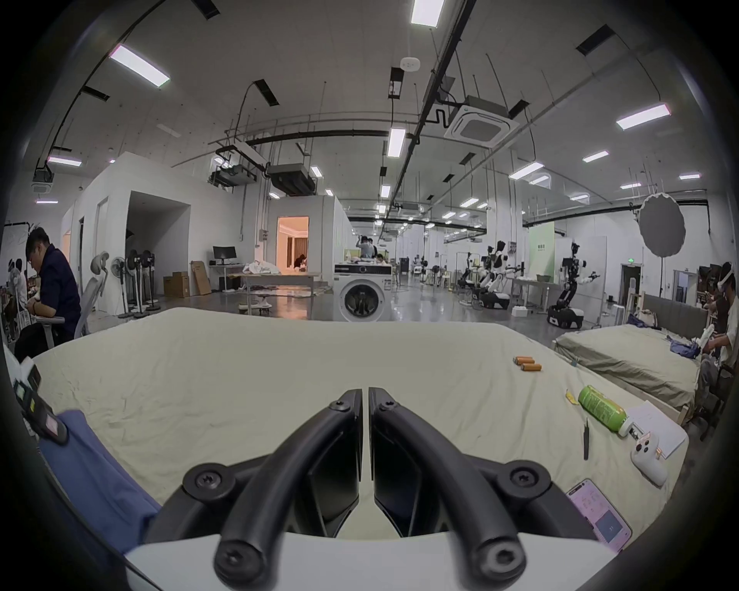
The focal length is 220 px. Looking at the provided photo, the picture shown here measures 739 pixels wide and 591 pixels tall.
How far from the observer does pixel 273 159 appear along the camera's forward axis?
5840 millimetres

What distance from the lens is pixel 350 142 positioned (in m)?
6.547

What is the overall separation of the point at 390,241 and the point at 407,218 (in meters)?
1.132

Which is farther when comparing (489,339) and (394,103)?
(394,103)

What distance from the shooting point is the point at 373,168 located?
7.972 meters

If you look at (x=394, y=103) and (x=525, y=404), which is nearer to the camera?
(x=525, y=404)

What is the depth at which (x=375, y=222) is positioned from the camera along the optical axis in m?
8.289

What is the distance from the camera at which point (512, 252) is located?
19.988ft

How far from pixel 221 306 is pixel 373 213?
664.0cm

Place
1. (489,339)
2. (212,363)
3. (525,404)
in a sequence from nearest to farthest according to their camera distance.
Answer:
(525,404) → (212,363) → (489,339)

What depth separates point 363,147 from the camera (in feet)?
22.602

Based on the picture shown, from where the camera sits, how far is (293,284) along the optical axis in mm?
2190

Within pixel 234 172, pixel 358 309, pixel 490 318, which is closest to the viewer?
pixel 358 309

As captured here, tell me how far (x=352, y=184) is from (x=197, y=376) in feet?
30.195

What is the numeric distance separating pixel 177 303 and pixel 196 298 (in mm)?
730

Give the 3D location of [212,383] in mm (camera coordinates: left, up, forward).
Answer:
(391, -218, 425)

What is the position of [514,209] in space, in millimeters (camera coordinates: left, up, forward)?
(-4830, 2910, 5906)

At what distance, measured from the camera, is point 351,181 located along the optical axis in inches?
323.96

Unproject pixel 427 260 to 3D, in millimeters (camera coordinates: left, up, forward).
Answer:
(-2124, 1319, 7871)

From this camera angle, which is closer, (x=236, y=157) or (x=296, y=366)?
(x=296, y=366)

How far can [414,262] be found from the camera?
7995mm

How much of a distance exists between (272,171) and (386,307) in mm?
5442

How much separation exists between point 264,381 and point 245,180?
23.390ft
